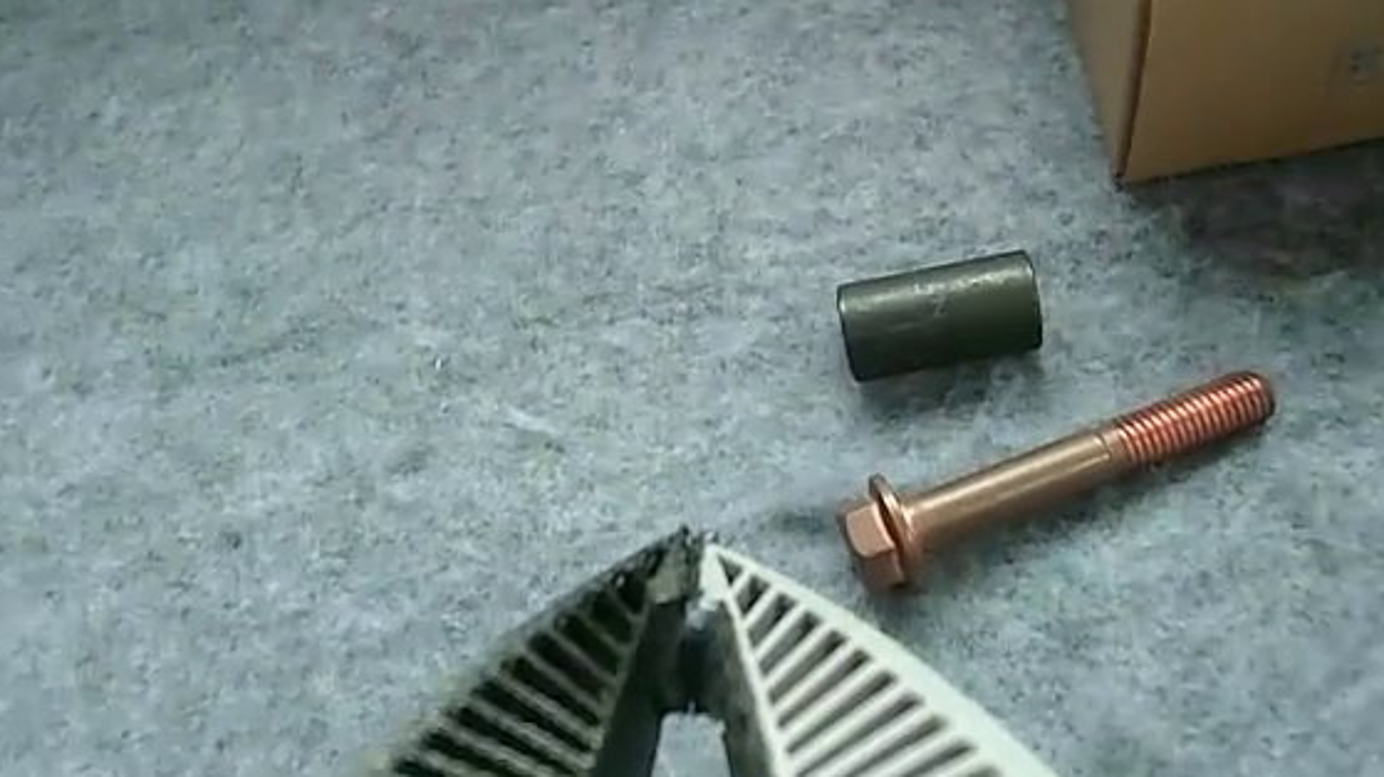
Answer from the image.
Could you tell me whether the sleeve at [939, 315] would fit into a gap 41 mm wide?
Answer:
Yep.
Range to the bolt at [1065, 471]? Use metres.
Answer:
It's roughly 0.184 m from the lens.
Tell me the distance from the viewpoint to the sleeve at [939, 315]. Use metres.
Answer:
0.194 m, roughly.
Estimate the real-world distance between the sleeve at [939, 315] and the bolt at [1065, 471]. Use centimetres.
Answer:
Just about 3.4 cm.
